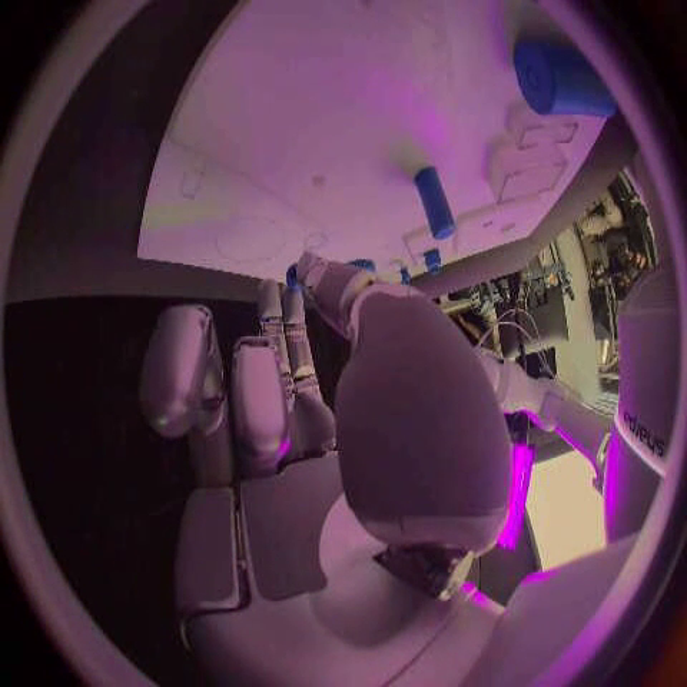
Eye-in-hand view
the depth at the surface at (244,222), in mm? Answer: 128 mm
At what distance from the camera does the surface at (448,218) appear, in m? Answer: 0.097 m
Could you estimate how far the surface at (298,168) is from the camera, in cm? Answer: 8.7 cm
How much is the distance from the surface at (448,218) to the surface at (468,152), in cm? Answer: 4.8 cm
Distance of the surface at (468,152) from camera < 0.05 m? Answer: no
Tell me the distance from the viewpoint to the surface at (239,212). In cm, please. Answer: 11.8 cm
